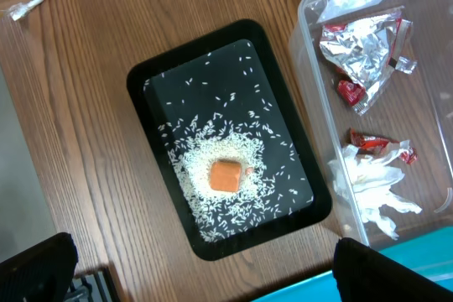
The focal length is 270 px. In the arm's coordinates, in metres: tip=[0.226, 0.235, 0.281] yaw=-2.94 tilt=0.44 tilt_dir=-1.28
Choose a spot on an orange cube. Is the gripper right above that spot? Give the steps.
Orange cube: pixel (226, 171)
Spot straight below the gripper: (213, 174)
Error right in the image ≈ 0.016 m
Error up in the image ≈ 0.004 m
Image right, in the arm's axes = (cos(yaw), sin(yaw)) = (cos(-2.94), sin(-2.94)) = (-0.980, -0.200)
Image up, in the arm's axes = (-sin(yaw), cos(yaw)) = (0.200, -0.980)
Move = error right × image right + error up × image up = 0.016 × (-0.980, -0.200) + 0.004 × (0.200, -0.980) = (-0.015, -0.007) m
Goal = tip + move = (0.226, 0.235) + (-0.015, -0.007) = (0.211, 0.228) m
Distance to move = √((-0.015)² + (-0.007)²) = 0.017 m
Lined up (within 0.02 m)? 0.017 < 0.02, so yes
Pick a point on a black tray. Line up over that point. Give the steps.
Black tray: pixel (244, 29)
Spot straight below the gripper: (213, 174)
Error right in the image ≈ 0.040 m
Error up in the image ≈ 0.194 m
Image right, in the arm's axes = (cos(yaw), sin(yaw)) = (cos(-2.94), sin(-2.94)) = (-0.980, -0.200)
Image up, in the arm's axes = (-sin(yaw), cos(yaw)) = (0.200, -0.980)
Move = error right × image right + error up × image up = 0.040 × (-0.980, -0.200) + 0.194 × (0.200, -0.980) = (0.000, -0.198) m
Goal = tip + move = (0.226, 0.235) + (0.000, -0.198) = (0.226, 0.037) m
Distance to move = √(0.000² + (-0.198)²) = 0.198 m
Lined up before moving (within 0.02 m)? 0.198 ≥ 0.02, so no
